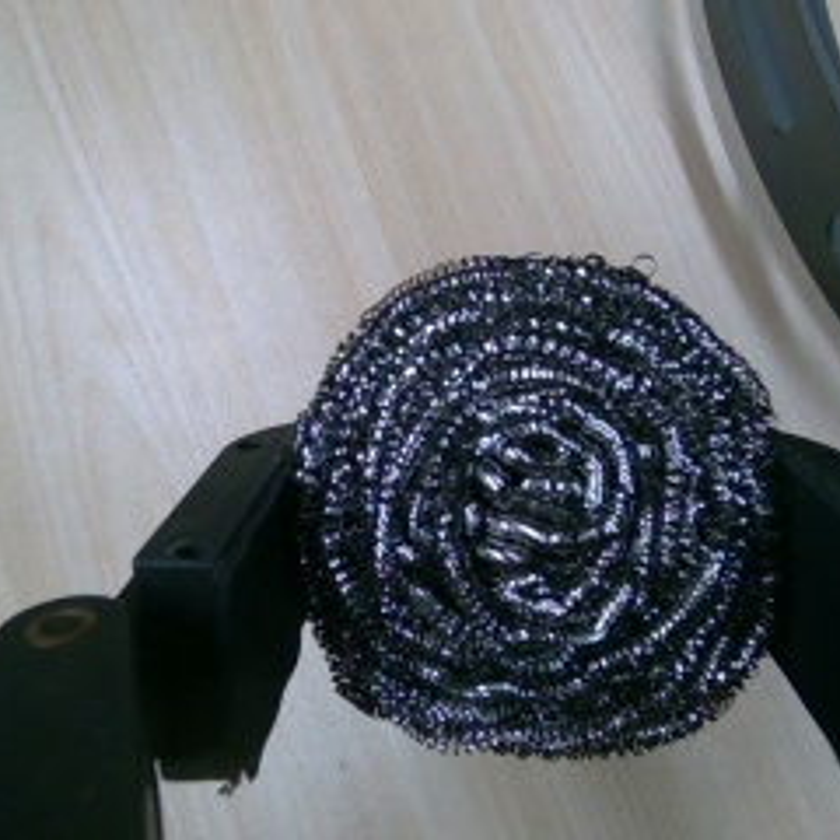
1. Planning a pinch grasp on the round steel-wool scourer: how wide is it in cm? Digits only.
5.0
